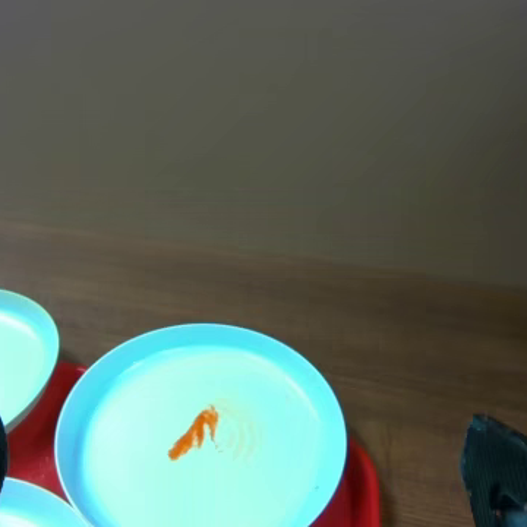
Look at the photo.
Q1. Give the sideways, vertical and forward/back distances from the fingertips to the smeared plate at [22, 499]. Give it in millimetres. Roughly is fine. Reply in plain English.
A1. To get to the smeared plate at [22, 499]: 118 mm left, 158 mm down and 111 mm forward.

